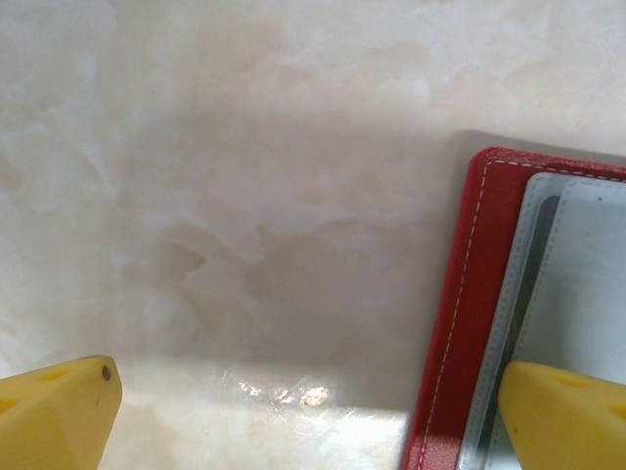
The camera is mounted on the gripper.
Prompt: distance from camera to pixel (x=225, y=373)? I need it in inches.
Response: Around 4.2 in.

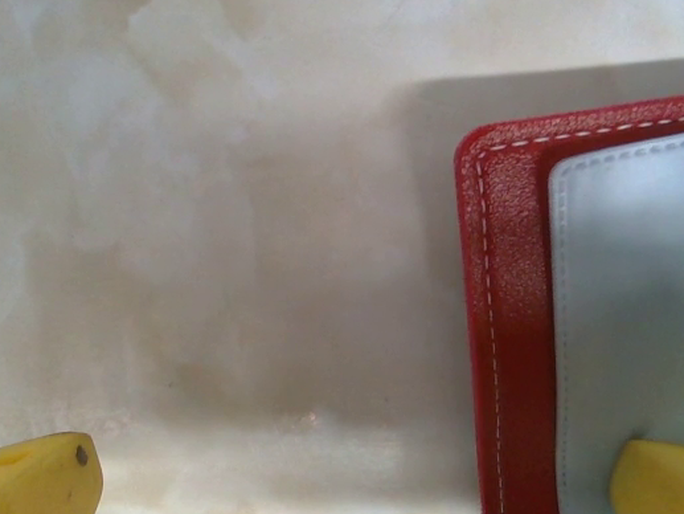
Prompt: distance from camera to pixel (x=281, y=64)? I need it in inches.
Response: Around 3.5 in.

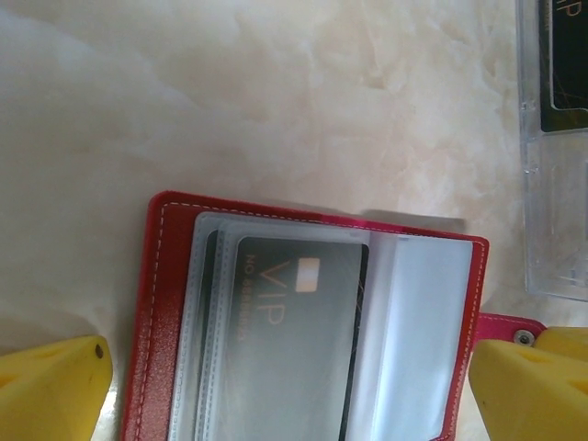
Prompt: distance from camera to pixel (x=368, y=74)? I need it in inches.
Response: Around 5.4 in.

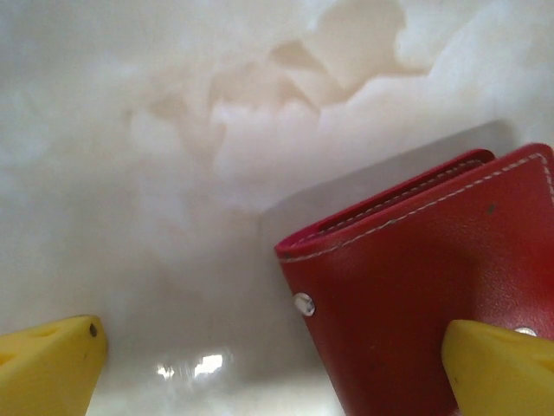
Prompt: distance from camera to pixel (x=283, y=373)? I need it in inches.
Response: Around 4.1 in.

